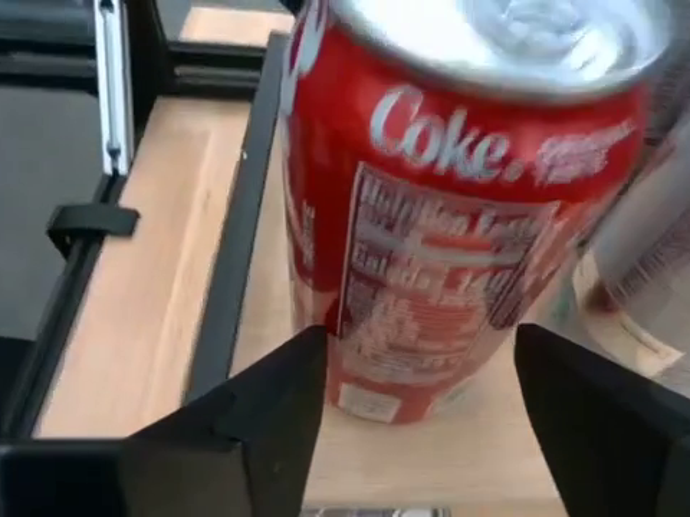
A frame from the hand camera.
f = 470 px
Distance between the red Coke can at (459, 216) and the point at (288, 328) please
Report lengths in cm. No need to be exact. 11 cm
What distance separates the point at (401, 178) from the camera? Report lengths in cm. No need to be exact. 7 cm
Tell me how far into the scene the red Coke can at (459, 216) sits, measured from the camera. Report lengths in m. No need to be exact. 0.07 m
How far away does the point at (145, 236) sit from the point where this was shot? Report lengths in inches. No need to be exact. 15 in
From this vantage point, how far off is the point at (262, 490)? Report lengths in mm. 66 mm
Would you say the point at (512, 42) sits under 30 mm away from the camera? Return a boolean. False
